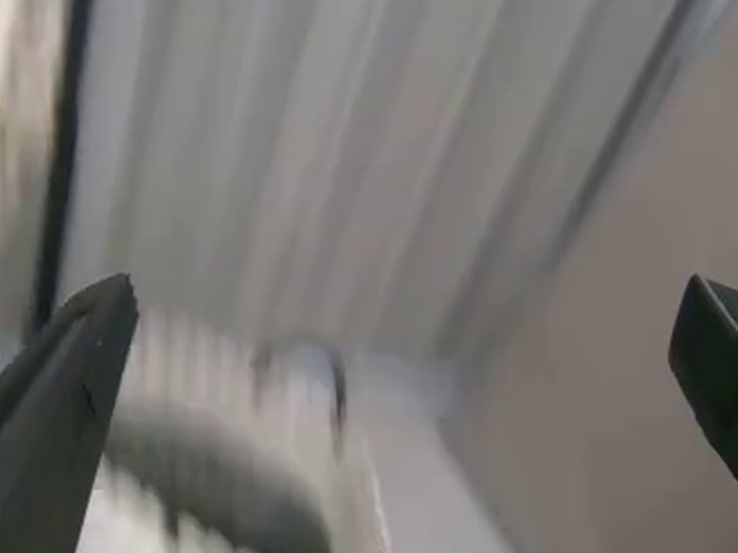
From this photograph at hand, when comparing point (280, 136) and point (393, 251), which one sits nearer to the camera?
point (280, 136)

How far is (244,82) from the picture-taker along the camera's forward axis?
4.519 feet

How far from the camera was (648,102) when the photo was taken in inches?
64.86

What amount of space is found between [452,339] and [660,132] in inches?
32.09

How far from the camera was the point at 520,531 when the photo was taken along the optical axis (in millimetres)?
1648

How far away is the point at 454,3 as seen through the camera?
144.7cm

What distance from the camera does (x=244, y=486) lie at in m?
1.07

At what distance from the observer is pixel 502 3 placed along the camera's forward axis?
1494 mm

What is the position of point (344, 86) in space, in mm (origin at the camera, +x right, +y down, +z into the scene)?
(-49, -374, 1460)

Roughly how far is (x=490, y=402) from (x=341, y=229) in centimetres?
56.9

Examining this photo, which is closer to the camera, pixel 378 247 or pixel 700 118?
pixel 700 118

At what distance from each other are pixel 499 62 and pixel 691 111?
15.73 inches

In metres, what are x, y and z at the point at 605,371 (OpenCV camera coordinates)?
(0.503, 0.203, 1.536)

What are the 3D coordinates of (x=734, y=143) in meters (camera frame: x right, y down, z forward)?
(0.685, -0.248, 1.379)

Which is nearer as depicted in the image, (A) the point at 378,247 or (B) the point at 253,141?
(B) the point at 253,141

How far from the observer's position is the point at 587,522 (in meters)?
1.51

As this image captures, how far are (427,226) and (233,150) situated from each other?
21.16 inches

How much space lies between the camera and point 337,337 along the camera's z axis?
188.3cm

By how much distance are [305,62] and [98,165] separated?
1.429 ft

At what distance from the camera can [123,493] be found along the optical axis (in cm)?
73.0

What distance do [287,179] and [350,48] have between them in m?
0.30
